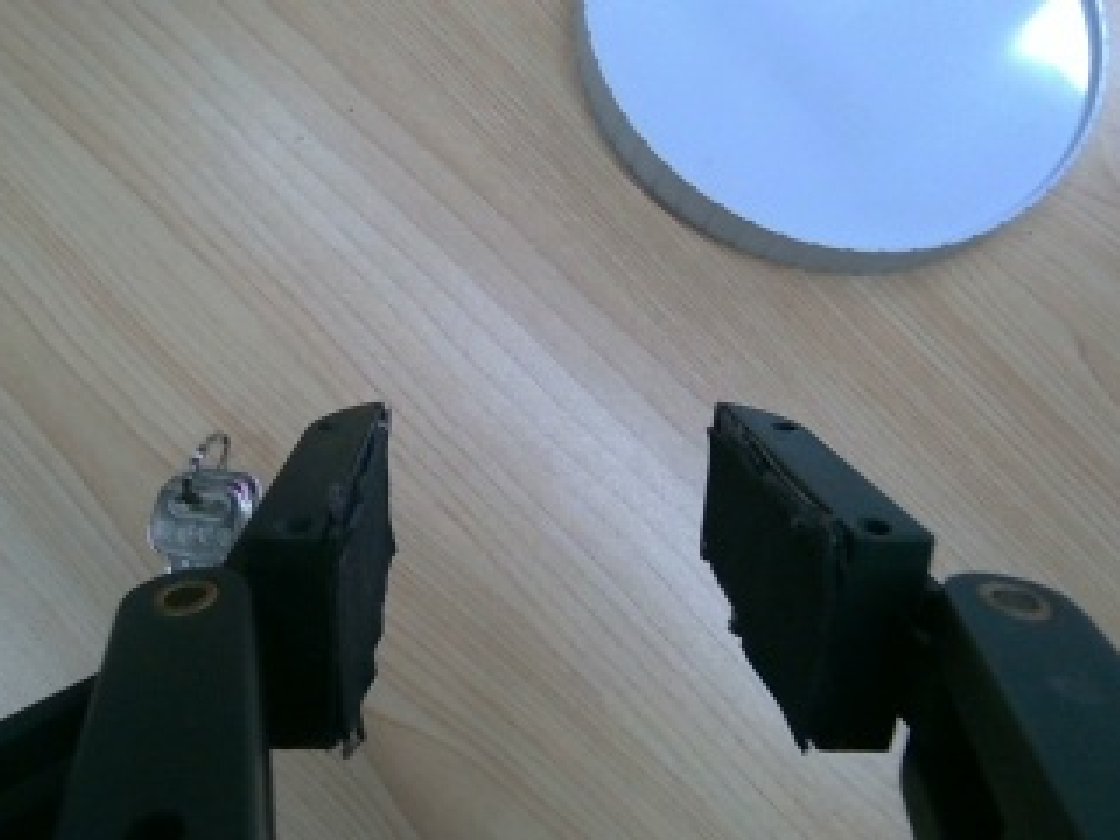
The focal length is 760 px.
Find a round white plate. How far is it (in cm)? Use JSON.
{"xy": [848, 131], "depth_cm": 23.2}
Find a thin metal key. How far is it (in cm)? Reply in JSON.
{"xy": [211, 495], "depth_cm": 20.5}
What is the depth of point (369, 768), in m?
0.202
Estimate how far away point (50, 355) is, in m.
0.220
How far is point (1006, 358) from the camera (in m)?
0.233
